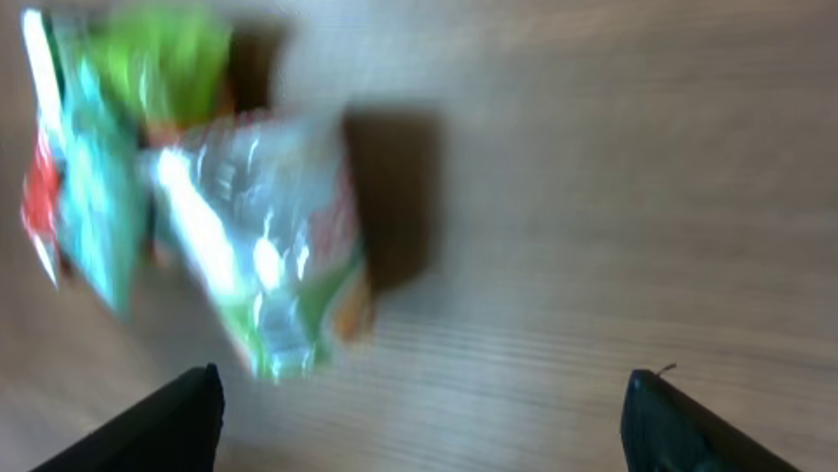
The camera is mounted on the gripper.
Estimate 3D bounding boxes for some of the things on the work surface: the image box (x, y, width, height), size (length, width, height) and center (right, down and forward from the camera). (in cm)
shiny plastic snack bag: [142, 115, 228, 263], [10.9, 5.8, 8.8], [-5.4, 0.0, 25.7] cm

